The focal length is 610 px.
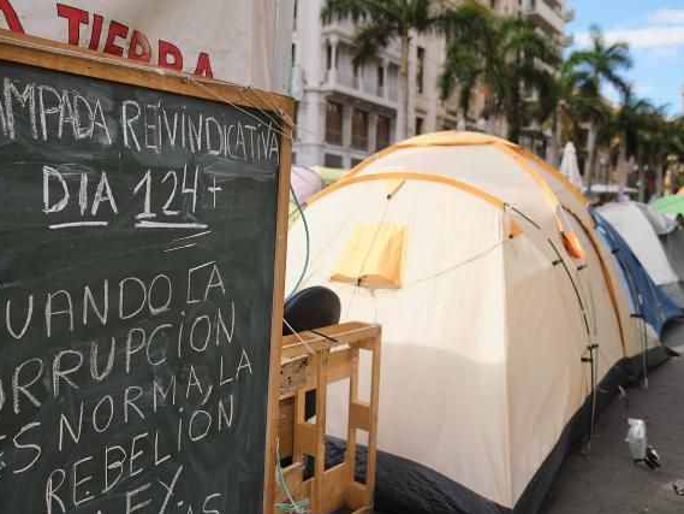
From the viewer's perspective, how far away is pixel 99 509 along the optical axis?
1.68 m

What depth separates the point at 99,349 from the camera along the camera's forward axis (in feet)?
5.42

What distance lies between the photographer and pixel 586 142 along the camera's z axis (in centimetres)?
5493

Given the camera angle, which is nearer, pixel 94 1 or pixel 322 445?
pixel 94 1

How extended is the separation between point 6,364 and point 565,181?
5839 mm

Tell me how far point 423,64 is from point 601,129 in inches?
441

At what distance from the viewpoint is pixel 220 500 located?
205 centimetres

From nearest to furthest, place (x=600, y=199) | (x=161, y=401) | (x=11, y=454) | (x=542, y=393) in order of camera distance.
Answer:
(x=11, y=454) → (x=161, y=401) → (x=542, y=393) → (x=600, y=199)

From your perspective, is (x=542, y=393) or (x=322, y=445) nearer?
(x=322, y=445)

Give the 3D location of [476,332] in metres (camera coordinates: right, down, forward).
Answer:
(0.83, 0.47, 3.84)

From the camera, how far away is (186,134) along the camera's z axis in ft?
6.04

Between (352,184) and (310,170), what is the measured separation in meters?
6.87

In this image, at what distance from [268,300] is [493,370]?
1.93 meters

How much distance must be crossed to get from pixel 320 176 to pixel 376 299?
763cm

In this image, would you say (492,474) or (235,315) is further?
(492,474)

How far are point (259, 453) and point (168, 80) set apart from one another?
4.37 feet

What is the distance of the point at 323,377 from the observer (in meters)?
3.14

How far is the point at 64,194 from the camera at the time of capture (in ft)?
5.06

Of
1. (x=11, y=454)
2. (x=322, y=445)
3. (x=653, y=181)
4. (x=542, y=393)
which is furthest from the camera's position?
(x=653, y=181)

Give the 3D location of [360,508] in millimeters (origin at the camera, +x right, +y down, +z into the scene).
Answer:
(101, 1448, 3502)

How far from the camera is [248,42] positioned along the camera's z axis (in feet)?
8.26

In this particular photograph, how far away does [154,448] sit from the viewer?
5.97ft

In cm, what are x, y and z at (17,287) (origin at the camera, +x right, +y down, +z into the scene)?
(-81, 8, 147)
